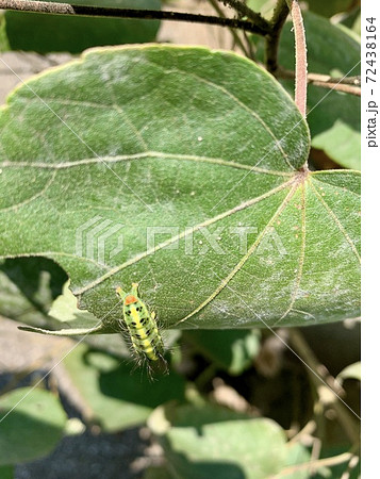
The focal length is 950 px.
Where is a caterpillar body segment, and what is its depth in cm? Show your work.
Location: (142, 327)
Endpoints: (120, 287), (165, 365)
Size in pixels = sqrt((165 - 120)**2 + (365 - 287)**2) = 90 px
Real size ~ 1.9 cm
Distance = focal length * real size / size in pixels = 950 * 1.9 / 90 = 20.1 cm
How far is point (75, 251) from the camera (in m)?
0.188
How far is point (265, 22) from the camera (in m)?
0.201
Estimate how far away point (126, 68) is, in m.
0.176
